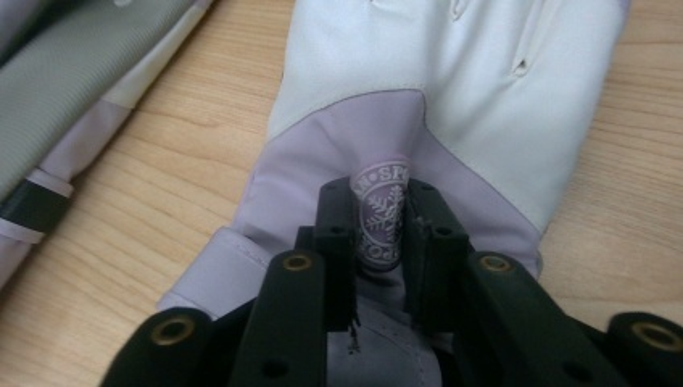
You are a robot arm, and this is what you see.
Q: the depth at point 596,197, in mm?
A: approx. 120 millimetres
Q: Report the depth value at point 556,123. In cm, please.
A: approx. 9.7 centimetres
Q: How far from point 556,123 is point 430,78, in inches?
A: approx. 1.5 inches
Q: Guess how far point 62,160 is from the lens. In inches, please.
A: approx. 5.4 inches
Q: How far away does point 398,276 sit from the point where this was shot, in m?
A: approx. 0.094 metres
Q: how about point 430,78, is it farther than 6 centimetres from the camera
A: yes
